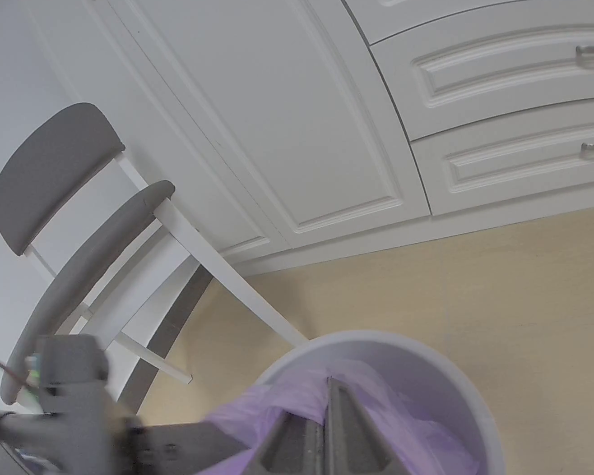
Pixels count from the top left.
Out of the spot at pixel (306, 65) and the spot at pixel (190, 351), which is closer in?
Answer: spot at pixel (306, 65)
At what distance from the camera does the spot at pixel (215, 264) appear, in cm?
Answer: 29.7
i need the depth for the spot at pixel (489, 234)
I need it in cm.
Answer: 43.4
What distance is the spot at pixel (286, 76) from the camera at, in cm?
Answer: 39.2
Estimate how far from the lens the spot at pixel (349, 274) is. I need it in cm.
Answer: 61.1
